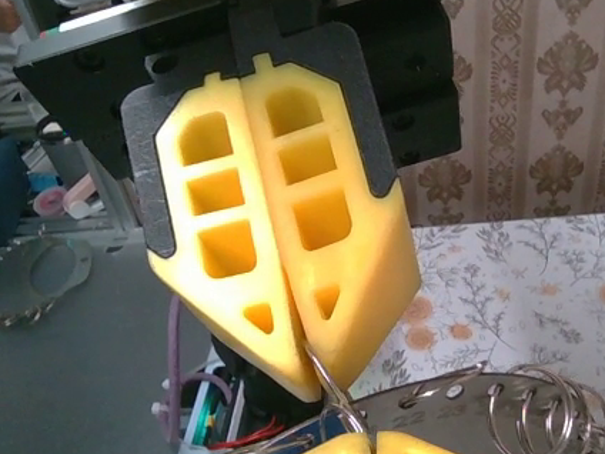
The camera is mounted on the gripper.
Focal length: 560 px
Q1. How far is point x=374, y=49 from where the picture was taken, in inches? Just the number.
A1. 6

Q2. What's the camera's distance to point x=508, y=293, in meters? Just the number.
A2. 0.54

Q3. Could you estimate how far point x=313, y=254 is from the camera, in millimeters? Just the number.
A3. 103

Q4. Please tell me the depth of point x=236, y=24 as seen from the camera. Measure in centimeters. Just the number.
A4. 12

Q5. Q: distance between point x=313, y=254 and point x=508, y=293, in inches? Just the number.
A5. 19

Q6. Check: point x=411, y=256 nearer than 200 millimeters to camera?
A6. yes

